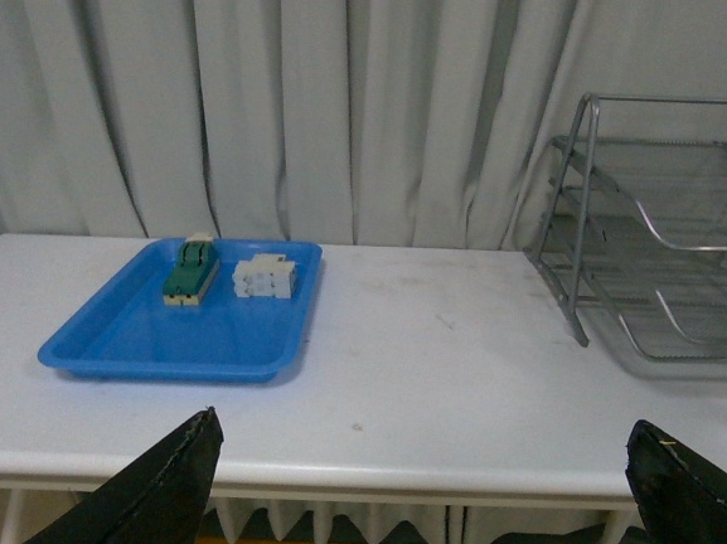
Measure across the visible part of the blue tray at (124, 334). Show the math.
Physical size ~ 26.3 cm
Edge pixels: (83, 306), (308, 313)
Size in pixels = sqrt((308 - 83)**2 + (313 - 306)**2) = 225 px
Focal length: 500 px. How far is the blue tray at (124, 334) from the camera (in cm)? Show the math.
Distance from the camera = focal length * physical size / size in pixels = 500 * 26.3 / 225 = 58.4 cm
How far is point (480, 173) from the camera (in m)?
0.747
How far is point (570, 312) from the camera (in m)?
0.635
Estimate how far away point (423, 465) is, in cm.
43.5
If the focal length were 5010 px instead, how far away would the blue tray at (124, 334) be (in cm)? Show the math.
Distance from the camera = focal length * physical size / size in pixels = 5010 * 26.3 / 225 = 585.6 cm
